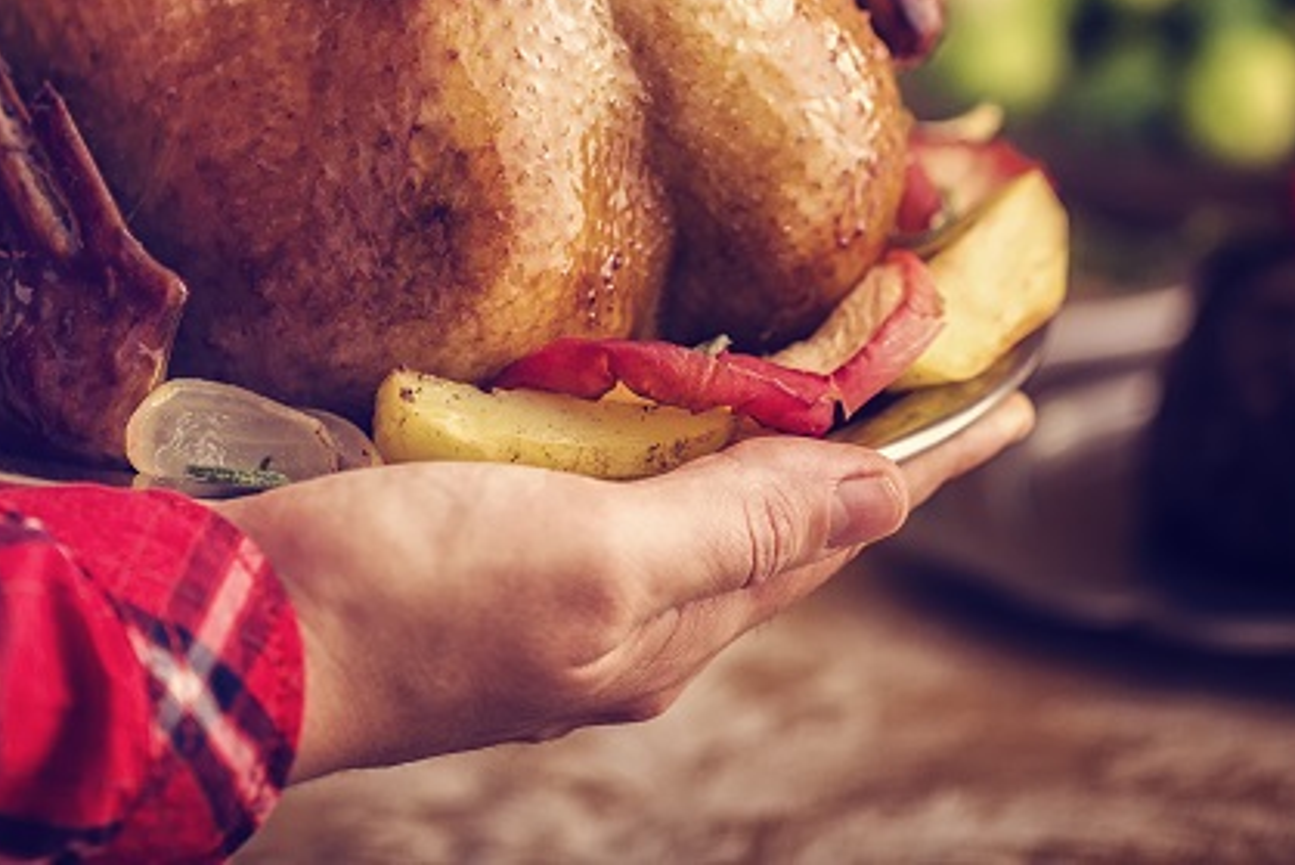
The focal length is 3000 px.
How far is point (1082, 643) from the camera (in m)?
0.595
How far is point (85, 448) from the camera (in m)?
0.429
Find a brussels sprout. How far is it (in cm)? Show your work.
Position in the image: (1246, 94)
Endpoints: (1225, 162), (1268, 26)
Span in the image = √((1268 - 1225)² + (162 - 26)²) = 143 px
True span ≈ 3.7 cm
Distance = focal length · true span / span in the image = 3000 · 3.7 / 143 = 77.6 cm
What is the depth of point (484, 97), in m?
0.422
